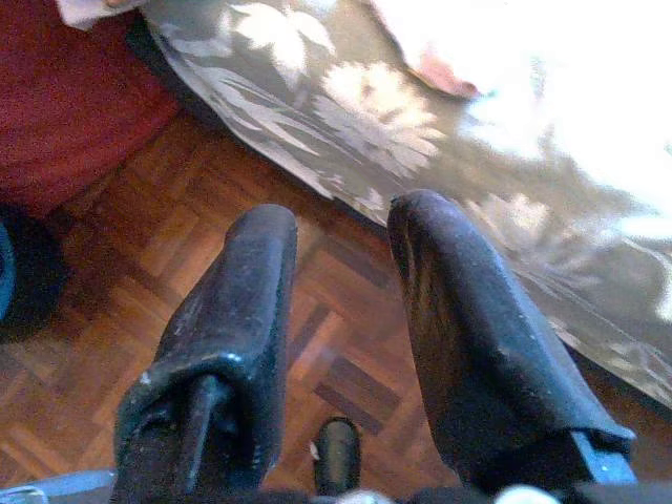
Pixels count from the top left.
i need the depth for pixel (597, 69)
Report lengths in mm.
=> 272 mm
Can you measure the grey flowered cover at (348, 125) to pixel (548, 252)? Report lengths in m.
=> 0.190 m
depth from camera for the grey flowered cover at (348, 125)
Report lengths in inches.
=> 13.5 in
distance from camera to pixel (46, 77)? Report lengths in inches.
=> 20.7 in
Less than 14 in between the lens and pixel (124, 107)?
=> no
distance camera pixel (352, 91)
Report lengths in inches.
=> 12.3 in
